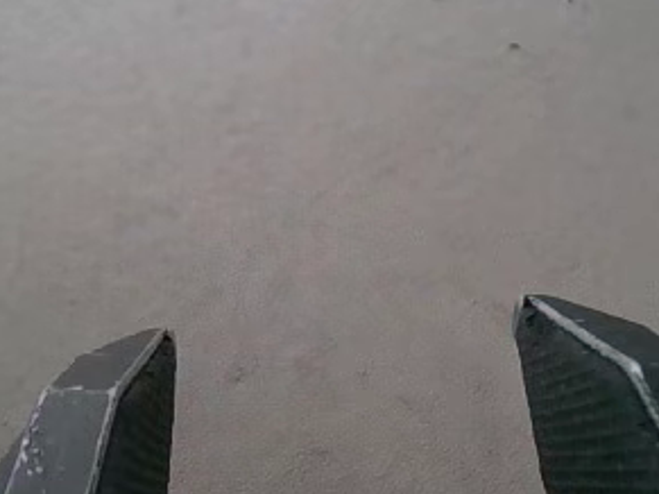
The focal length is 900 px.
Of the point at (236, 32) and the point at (100, 232), the camera is closer to the point at (100, 232).
When the point at (127, 16) and the point at (112, 293) are compared by distance to the camera, the closer is the point at (112, 293).
In this image, the depth of the point at (565, 436) is roughly 100 mm.
The z-distance from the camera to the point at (361, 243) is 144 mm.
The depth of the point at (524, 96) is 166 mm.
